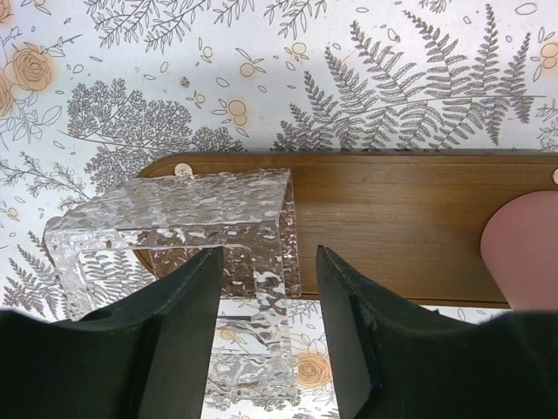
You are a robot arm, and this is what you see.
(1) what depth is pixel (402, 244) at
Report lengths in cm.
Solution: 21 centimetres
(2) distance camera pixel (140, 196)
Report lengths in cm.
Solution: 18 centimetres
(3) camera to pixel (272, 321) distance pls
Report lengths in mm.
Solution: 147 millimetres
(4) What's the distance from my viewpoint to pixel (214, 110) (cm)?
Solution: 22 centimetres
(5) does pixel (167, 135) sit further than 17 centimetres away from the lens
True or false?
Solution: True
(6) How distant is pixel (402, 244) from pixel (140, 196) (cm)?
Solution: 16 centimetres
